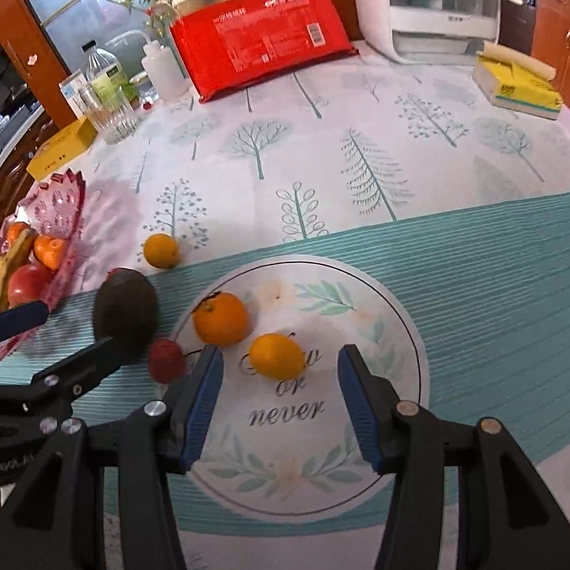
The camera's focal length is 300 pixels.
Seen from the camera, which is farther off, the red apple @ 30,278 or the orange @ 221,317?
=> Probably the red apple.
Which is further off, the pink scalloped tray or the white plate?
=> The pink scalloped tray is the farther one.
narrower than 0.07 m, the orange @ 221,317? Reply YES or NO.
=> YES
